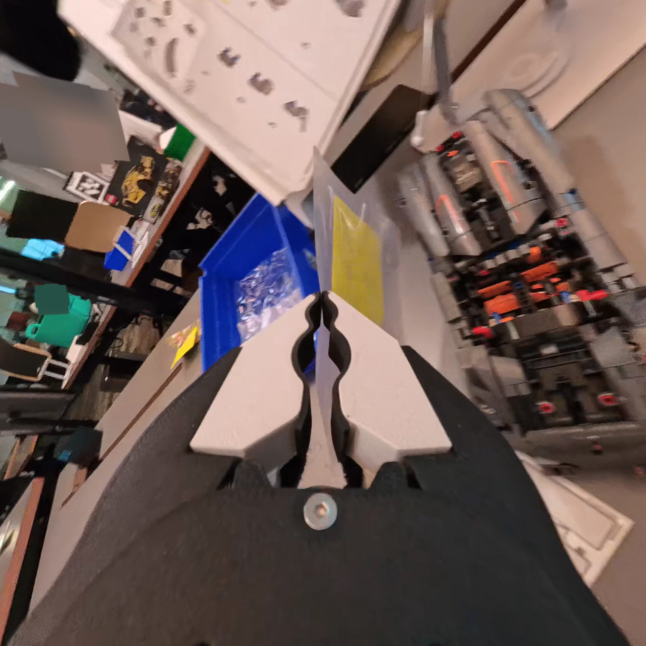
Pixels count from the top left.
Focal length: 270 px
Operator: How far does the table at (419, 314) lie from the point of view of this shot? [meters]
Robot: Roughly 0.312 meters
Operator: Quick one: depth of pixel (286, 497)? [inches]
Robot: Roughly 2.0 inches
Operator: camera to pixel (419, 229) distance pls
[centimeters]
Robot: Roughly 26.2 centimeters
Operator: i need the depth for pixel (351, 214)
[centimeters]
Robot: Roughly 18.5 centimeters
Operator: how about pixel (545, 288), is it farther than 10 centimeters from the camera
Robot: Yes
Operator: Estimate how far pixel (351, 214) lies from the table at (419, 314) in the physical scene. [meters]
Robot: Roughly 0.170 meters
